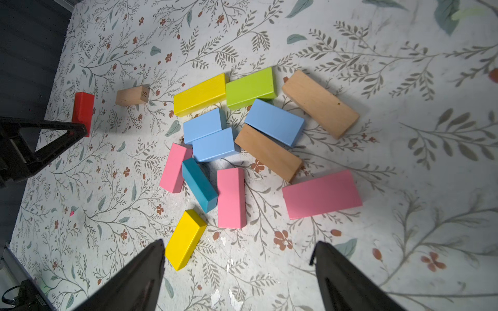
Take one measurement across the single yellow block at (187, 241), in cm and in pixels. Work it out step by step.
Actual size ≈ 3.3 cm
Edge pixels: (173, 234), (196, 246)
Apparent size = sqrt((196 - 173)^2 + (246 - 234)^2) = 26 px
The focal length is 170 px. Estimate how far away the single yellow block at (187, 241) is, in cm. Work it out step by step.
Depth = focal length * actual size / apparent size = 170 * 3.3 / 26 = 21.6 cm
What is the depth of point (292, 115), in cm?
17.7
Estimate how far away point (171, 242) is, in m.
0.218
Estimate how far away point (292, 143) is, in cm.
17.3
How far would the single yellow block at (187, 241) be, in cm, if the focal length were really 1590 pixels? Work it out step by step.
Depth = focal length * actual size / apparent size = 1590 * 3.3 / 26 = 201.8 cm
